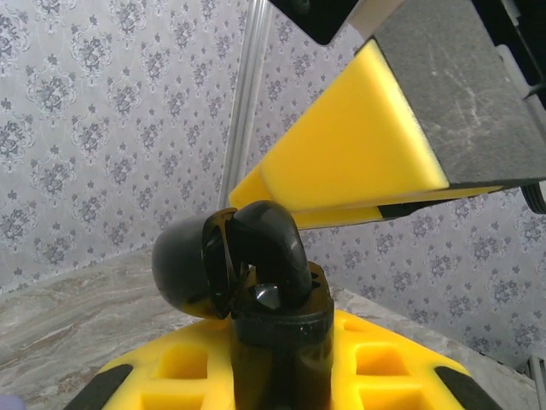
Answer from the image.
which one is more distant the black charging case at x=281, y=320 or the spot at pixel x=175, y=155
spot at pixel x=175, y=155
Please tell me the depth of the spot at pixel x=408, y=330 as seen from the camera. Report lengths in centimeters.
60.8
Camera-to-spot at pixel x=150, y=301 range, in centimeters?
54.5
How far does the camera sit from the spot at pixel x=31, y=336, in centimeters?
43.7
distance camera the spot at pixel x=271, y=363
Report lengths in centimeters.
6.0
